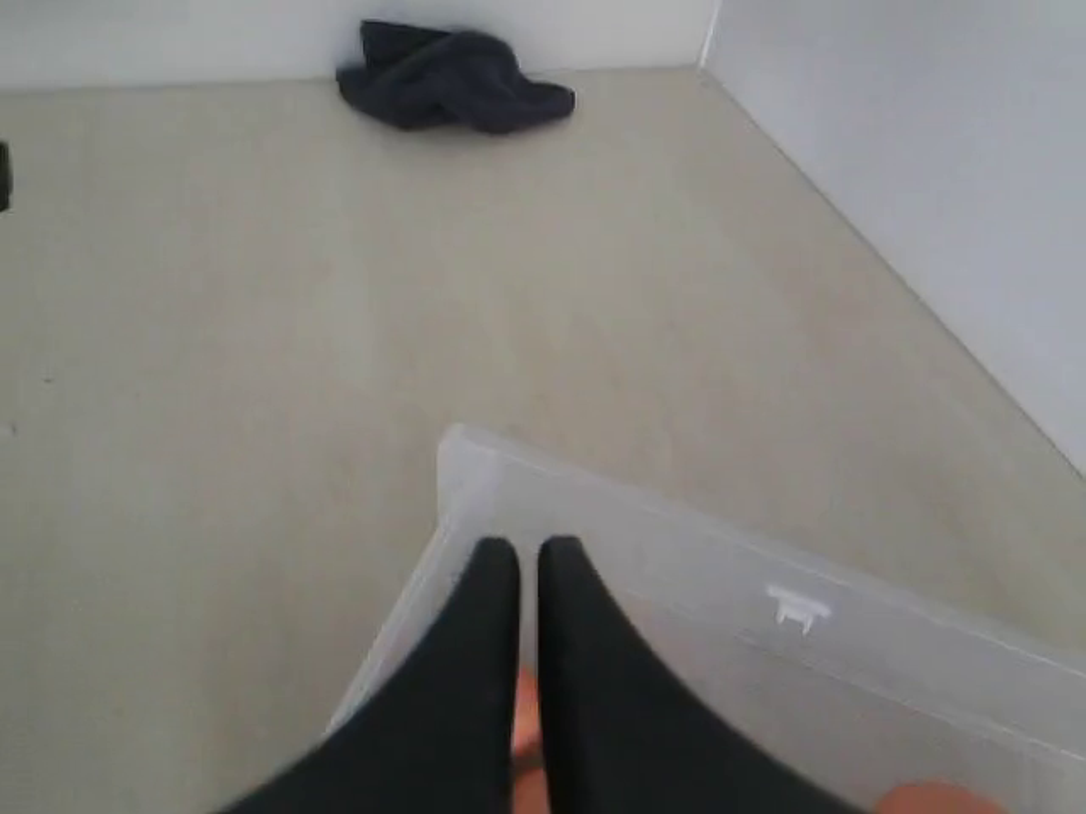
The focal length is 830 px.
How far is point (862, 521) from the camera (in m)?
0.478
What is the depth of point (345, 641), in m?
0.387
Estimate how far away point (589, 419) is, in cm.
50.9
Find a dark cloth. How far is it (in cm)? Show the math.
Location: (450, 77)
Opposite edges: (338, 70), (575, 94)
Span in pixels = sqrt((575 - 338)^2 + (94 - 70)^2) = 238 px
Actual span: about 22.5 cm
Depth = focal length * actual span / span in pixels = 830 * 22.5 / 238 = 78.5 cm
